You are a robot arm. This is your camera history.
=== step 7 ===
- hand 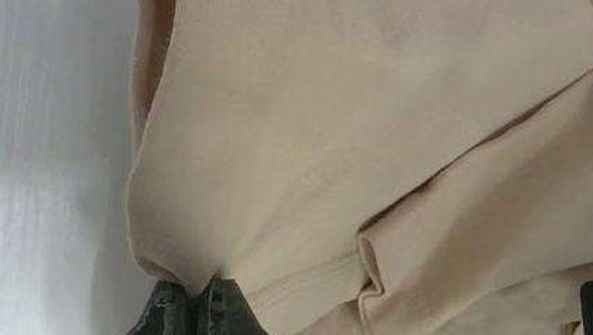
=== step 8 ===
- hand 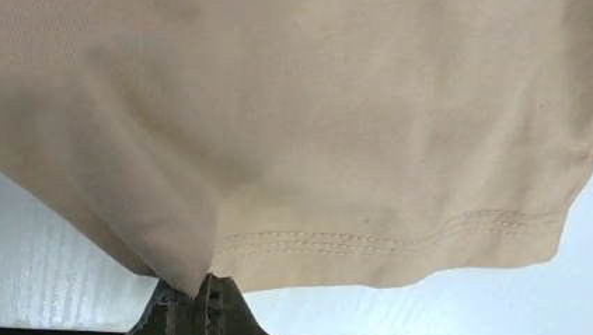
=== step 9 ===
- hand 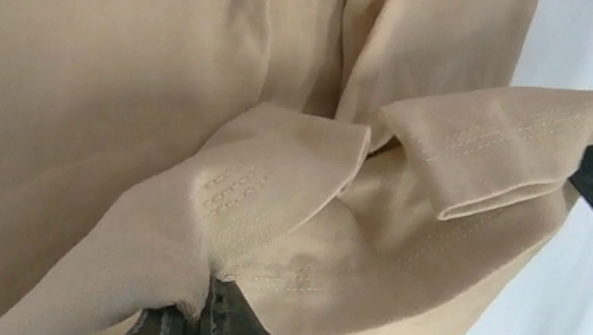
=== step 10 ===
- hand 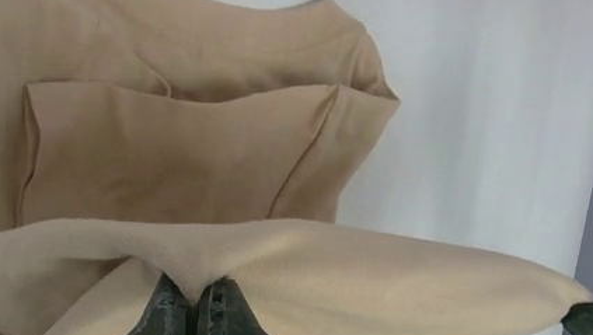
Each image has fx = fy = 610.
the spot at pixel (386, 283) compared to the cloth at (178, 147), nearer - the spot at pixel (386, 283)
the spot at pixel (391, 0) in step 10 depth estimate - 433 millimeters
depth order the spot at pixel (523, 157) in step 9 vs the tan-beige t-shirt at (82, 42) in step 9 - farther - the spot at pixel (523, 157) in step 9
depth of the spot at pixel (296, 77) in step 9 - 206 millimeters
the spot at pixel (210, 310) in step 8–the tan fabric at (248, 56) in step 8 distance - 62 millimeters
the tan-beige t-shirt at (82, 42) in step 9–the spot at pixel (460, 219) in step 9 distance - 131 millimeters
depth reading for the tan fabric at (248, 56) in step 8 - 144 millimeters
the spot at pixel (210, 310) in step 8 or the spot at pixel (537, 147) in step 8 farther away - the spot at pixel (537, 147) in step 8
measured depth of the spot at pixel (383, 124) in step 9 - 205 millimeters
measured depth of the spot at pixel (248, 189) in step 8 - 160 millimeters
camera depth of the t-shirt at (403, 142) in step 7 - 186 millimeters
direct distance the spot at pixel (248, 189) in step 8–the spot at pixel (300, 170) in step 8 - 15 millimeters
